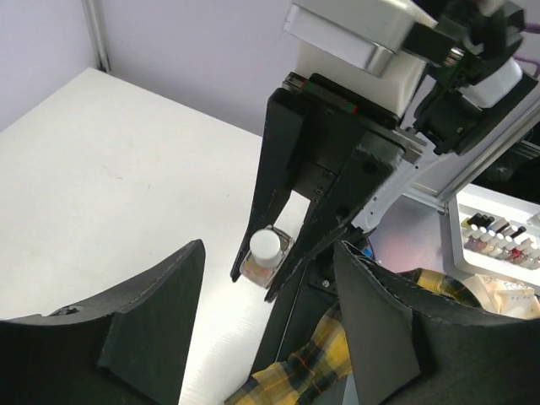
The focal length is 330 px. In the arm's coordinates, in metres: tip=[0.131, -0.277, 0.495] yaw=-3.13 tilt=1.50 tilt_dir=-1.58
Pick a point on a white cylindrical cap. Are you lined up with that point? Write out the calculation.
White cylindrical cap: at (265, 244)
Going straight down, the gripper lands at: (208, 385)
Error right in the image ≈ 0.004 m
Error up in the image ≈ 0.018 m
Image right, in the arm's axes = (cos(yaw), sin(yaw)) = (cos(-3.13), sin(-3.13)) = (-1.000, -0.012)
Image up, in the arm's axes = (-sin(yaw), cos(yaw)) = (0.012, -1.000)
Move = error right × image right + error up × image up = 0.004 × (-1.000, -0.012) + 0.018 × (0.012, -1.000) = (-0.004, -0.018) m
New position = tip + move = (0.131, -0.277) + (-0.004, -0.018) = (0.127, -0.295) m
Distance to move = √((-0.004)² + (-0.018)²) = 0.018 m
Lined up (within 0.02 m)? 0.018 < 0.02, so yes
